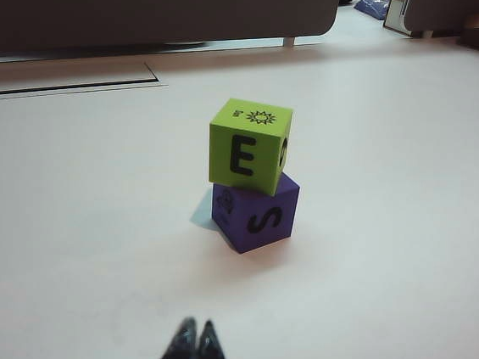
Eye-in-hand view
Operator: I want to know how far the green block located at (250, 154) is from the camera. Round it.
Robot: 27 cm
Operator: Within 2.8 cm, is the end effector aimed at the green block located at (250, 154)? Return a boolean.
Robot: false
